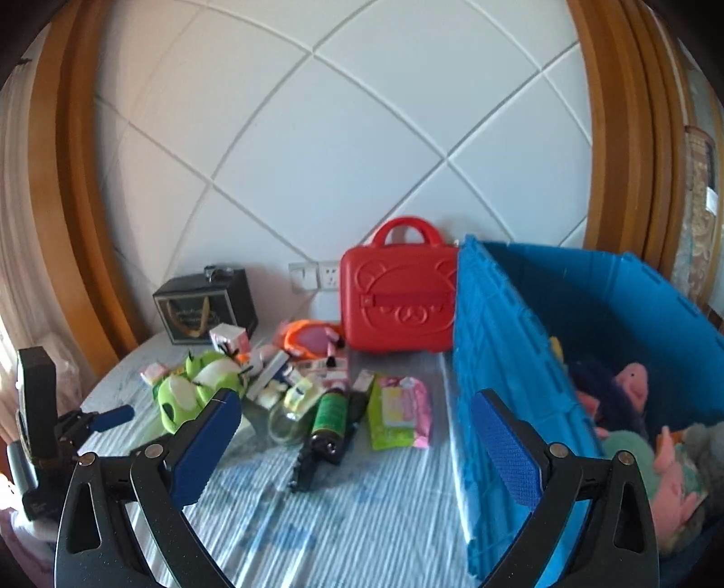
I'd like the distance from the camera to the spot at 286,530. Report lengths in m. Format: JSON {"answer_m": 0.302}
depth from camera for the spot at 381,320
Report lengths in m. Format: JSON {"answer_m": 0.556}
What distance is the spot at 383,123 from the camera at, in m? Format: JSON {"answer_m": 0.527}
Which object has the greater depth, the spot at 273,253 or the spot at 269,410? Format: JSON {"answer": "spot at 273,253"}
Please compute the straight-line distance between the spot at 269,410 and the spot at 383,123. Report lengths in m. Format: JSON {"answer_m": 0.645}
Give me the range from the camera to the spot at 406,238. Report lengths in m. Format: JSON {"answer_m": 0.648}
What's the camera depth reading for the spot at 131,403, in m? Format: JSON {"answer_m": 0.495}
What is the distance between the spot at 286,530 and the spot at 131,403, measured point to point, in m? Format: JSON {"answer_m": 0.506}
